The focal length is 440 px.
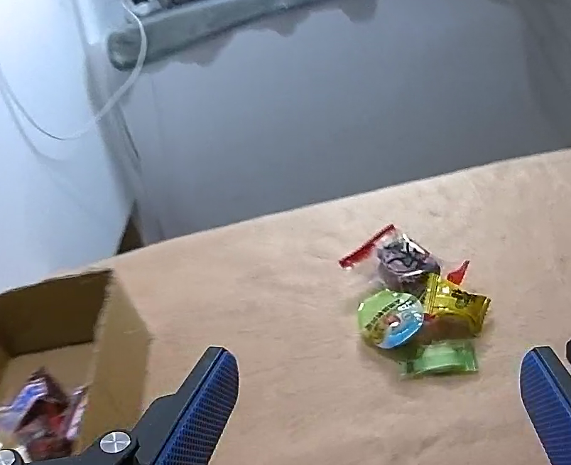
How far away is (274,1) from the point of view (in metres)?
0.681

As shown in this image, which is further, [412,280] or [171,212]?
[171,212]

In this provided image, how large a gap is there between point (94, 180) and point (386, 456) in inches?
25.21

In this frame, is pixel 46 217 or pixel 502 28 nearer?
pixel 46 217

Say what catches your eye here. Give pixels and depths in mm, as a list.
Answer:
- red strip (368,247): 320 mm
- open cardboard box (55,308): 320 mm
- green packet (437,360): 245 mm
- yellow packet (455,306): 256 mm
- round green-lidded cup (392,321): 263 mm

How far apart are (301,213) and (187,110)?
0.454m

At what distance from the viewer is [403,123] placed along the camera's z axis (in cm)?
80.9

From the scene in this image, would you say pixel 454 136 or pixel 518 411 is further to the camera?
pixel 454 136

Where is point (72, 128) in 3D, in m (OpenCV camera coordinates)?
(-0.343, -0.159, 0.620)

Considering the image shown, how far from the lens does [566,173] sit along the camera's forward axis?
1.235 ft

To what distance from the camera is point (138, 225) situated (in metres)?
0.877

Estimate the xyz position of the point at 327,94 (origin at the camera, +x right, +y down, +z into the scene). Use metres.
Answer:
(0.071, -0.253, 0.773)

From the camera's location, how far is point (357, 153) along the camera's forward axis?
2.746 feet

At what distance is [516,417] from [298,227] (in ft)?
0.829

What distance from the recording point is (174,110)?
770 mm

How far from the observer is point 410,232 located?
14.15 inches

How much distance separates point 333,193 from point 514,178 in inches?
19.89

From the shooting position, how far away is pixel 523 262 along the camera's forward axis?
296 millimetres
